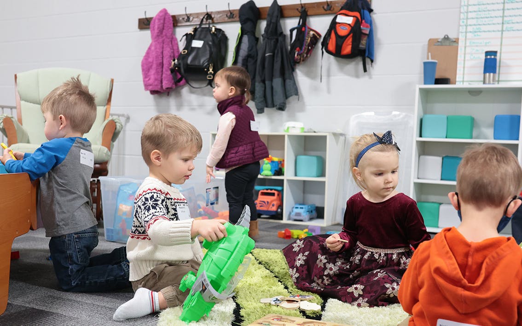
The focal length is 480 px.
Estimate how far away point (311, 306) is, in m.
1.68
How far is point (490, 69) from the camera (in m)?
3.31
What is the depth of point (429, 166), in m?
3.52
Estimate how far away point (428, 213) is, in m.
3.52
